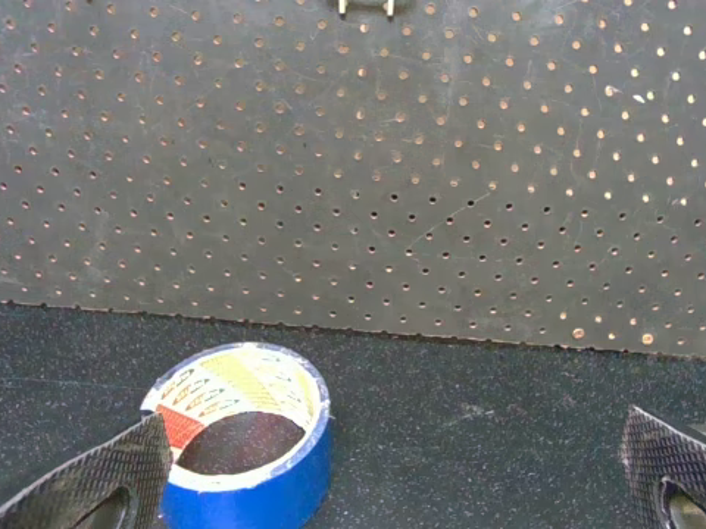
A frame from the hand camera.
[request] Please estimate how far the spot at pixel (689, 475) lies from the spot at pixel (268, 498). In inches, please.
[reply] 7.0
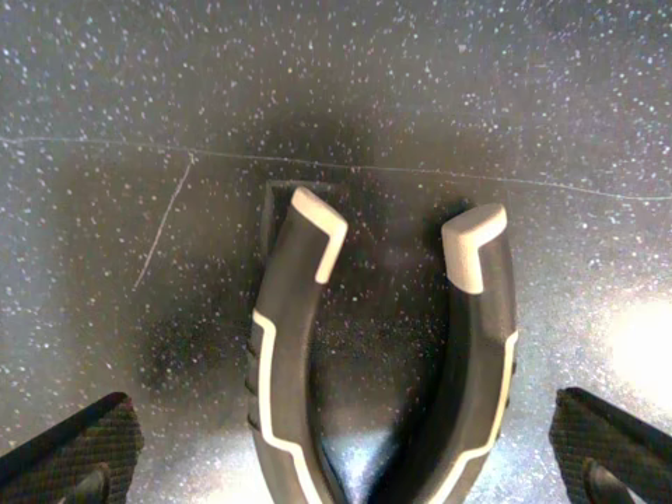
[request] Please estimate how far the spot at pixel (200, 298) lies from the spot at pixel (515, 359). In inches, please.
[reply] 3.0
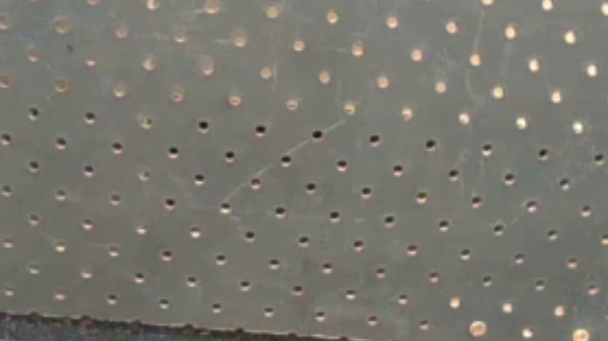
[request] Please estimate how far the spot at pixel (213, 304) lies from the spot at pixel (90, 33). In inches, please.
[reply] 5.5
